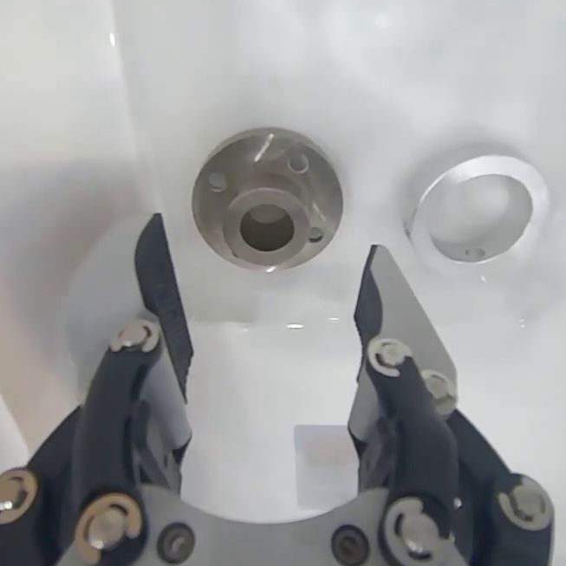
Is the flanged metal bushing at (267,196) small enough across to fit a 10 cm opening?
yes
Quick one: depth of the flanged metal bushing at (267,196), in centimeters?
14.5 cm
